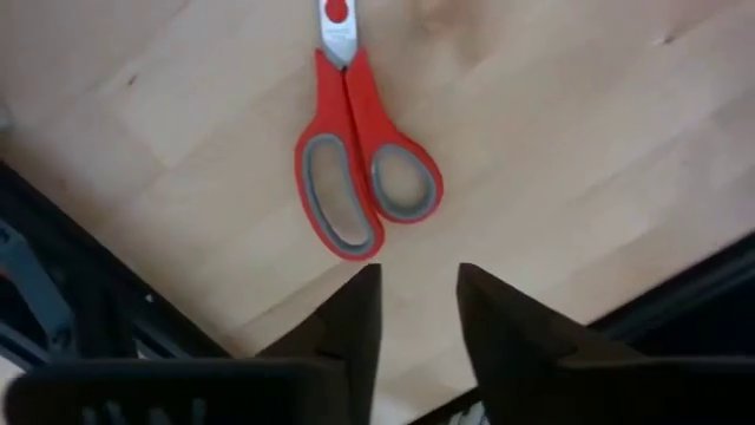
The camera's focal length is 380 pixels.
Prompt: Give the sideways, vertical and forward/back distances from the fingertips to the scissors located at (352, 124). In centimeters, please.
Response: For the tool tip to get to the scissors located at (352, 124), move it 2.4 centimetres left, 3.4 centimetres up and 8.9 centimetres forward.

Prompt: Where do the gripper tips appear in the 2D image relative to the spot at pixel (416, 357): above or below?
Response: In the 2D image, the gripper tips are above the spot at pixel (416, 357).

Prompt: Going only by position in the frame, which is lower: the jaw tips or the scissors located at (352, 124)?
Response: In the frame, the jaw tips appear lower than the scissors located at (352, 124).

